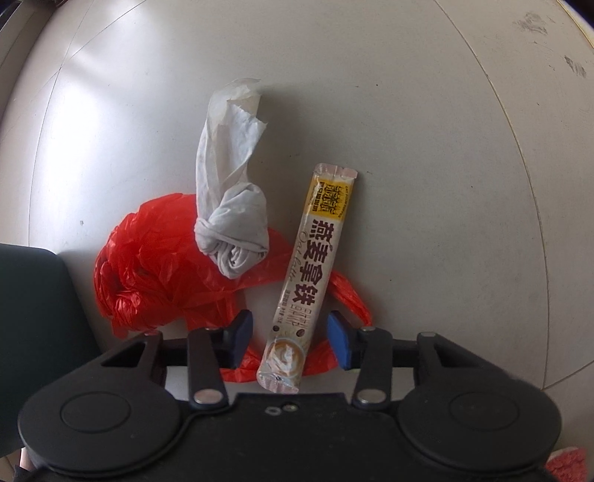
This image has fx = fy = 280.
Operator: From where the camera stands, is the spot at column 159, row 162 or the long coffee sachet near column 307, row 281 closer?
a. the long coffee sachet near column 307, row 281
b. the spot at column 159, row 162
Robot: a. the long coffee sachet near column 307, row 281
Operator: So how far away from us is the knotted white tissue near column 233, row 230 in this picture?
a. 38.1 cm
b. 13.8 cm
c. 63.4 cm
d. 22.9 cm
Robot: b. 13.8 cm
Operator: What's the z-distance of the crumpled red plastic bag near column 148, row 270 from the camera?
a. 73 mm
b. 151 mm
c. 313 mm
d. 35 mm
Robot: b. 151 mm
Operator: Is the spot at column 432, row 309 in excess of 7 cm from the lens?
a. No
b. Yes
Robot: b. Yes
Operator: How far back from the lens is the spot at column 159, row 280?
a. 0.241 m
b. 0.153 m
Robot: b. 0.153 m
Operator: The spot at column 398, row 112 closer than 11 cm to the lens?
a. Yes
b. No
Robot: b. No
